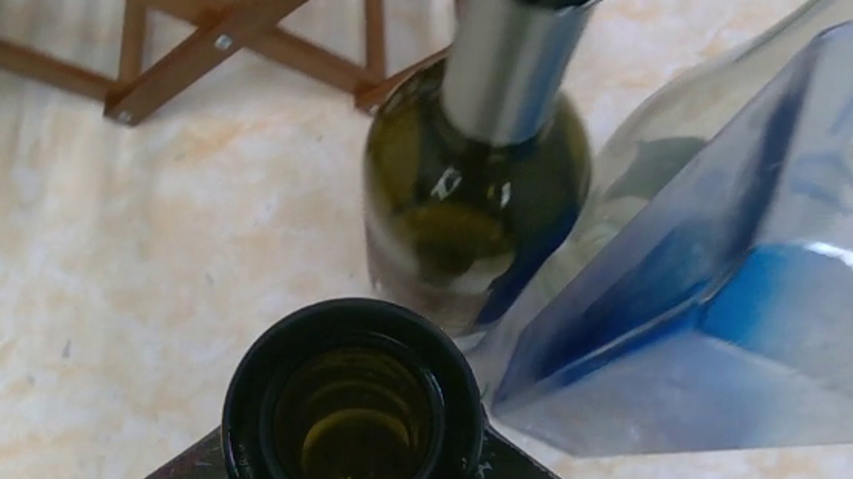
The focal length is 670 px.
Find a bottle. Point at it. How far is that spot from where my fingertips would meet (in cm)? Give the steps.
Where the fingertips would meet: at (363, 387), depth ≈ 14.9 cm
Bottle: at (478, 148), depth ≈ 17.5 cm
Forward = object depth - fingertip depth = 17.5 - 14.9 = 2.6 cm
Right of the fingertips ≈ 2.9 cm
Down from the fingertips ≈ -5.9 cm
Distance = √(forward² + right² + down²) = √(2.6² + 2.9² + (-5.9)²) = 7.1 cm
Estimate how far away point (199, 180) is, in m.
0.410
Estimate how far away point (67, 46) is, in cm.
43.4
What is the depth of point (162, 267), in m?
0.397
